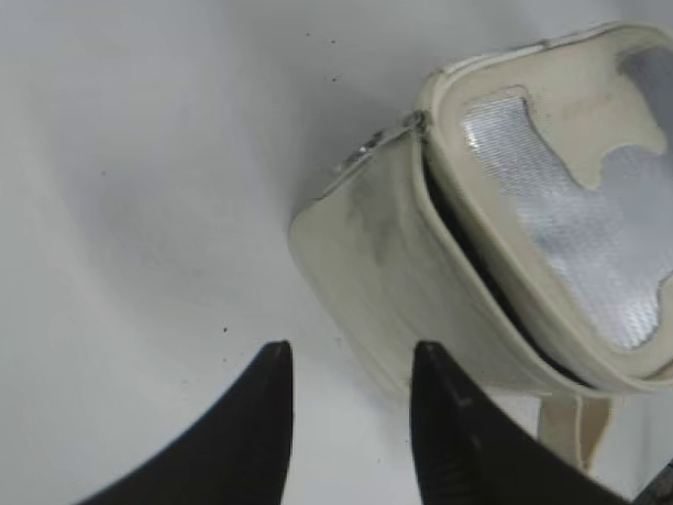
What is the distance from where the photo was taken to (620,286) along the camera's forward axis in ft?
0.694

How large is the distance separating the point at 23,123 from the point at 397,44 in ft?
0.826

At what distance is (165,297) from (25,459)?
88 millimetres

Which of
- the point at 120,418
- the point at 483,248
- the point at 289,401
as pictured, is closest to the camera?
the point at 289,401

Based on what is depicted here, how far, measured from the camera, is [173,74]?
1.019 ft

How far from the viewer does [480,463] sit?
74 mm

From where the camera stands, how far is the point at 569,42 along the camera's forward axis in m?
0.240

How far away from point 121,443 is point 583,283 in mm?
208

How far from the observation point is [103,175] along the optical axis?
278mm

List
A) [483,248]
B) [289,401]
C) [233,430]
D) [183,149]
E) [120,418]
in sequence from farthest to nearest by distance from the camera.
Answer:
[183,149], [120,418], [483,248], [289,401], [233,430]

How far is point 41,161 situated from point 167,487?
0.807ft

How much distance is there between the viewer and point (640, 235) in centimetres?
22.6

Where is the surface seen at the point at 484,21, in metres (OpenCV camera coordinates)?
(0.122, -0.191, 0.443)

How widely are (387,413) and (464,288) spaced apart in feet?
0.460

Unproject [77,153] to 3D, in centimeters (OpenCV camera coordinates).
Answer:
(-13.1, -5.0, 27.6)

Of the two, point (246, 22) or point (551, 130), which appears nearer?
point (551, 130)

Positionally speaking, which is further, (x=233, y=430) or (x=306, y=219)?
(x=306, y=219)

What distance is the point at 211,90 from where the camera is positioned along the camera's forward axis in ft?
1.044

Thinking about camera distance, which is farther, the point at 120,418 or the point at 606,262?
the point at 120,418

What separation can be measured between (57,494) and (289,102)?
0.239m

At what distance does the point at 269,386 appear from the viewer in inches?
3.76

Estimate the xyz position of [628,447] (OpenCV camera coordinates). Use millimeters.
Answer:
(202, 134, 381)

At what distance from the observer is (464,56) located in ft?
1.381
